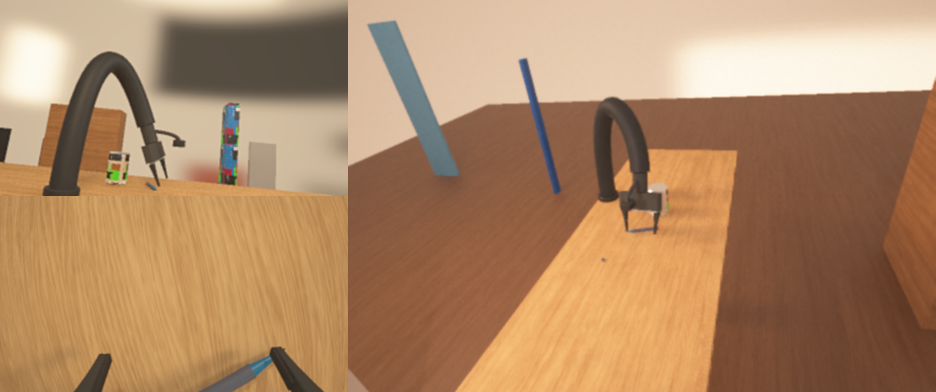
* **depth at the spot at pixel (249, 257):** 14.1 centimetres
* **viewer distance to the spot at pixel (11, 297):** 16.9 centimetres
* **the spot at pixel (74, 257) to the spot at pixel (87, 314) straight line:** 4.9 centimetres
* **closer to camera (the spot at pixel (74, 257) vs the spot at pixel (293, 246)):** the spot at pixel (293, 246)
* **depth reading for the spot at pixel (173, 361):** 15.0 centimetres
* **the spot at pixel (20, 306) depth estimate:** 16.8 centimetres
